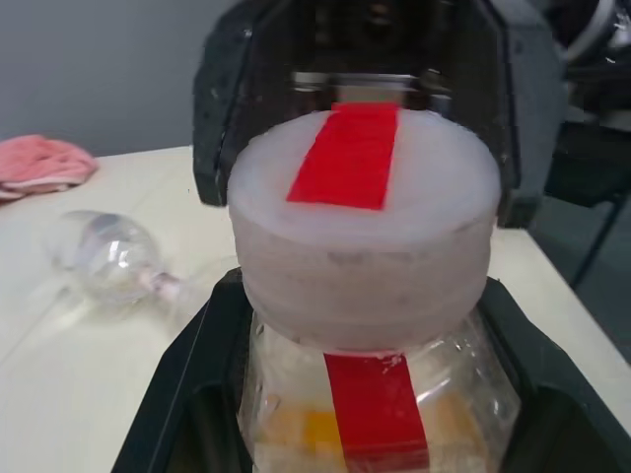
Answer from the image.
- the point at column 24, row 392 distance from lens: 24.9 centimeters
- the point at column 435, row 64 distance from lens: 9.9 centimeters
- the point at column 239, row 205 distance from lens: 6.0 centimeters
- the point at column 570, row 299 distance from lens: 26.5 centimeters
